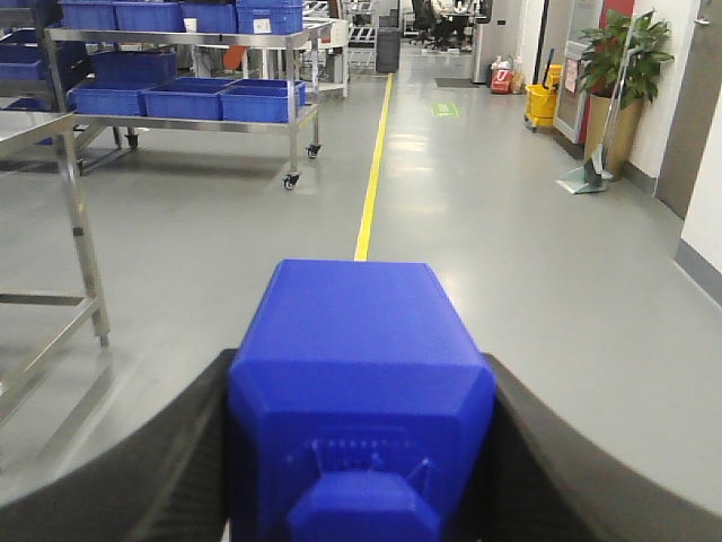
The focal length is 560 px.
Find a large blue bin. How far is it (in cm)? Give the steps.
Pixel: (362, 384)
Endpoints: (229, 401), (492, 401)
Apparent size = 492 - 229 = 263 px
True size: about 4.5 cm
Distance from the camera = focal length * true size / apparent size = 560 * 4.5 / 263 = 9.6 cm
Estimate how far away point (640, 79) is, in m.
3.294
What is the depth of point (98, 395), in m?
1.670
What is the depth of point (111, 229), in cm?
278.2
